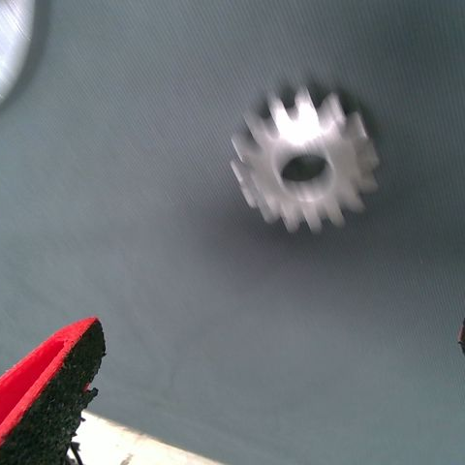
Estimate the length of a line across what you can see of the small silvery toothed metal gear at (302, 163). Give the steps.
Physical span ≈ 4.0 cm
Edges: (241, 189), (367, 136)
Span in pixels = √((367 - 241)² + (189 - 136)²) = 137 px
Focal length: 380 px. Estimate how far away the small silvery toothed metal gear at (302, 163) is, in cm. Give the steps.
Depth = focal length · physical span / span in pixels = 380 · 4.0 / 137 = 11.1 cm
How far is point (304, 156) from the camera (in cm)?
11.6
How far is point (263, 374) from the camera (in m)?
0.213
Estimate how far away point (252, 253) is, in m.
0.163
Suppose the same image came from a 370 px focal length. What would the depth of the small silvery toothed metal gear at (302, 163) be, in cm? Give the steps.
Depth = focal length · physical span / span in pixels = 370 · 4.0 / 137 = 10.8 cm
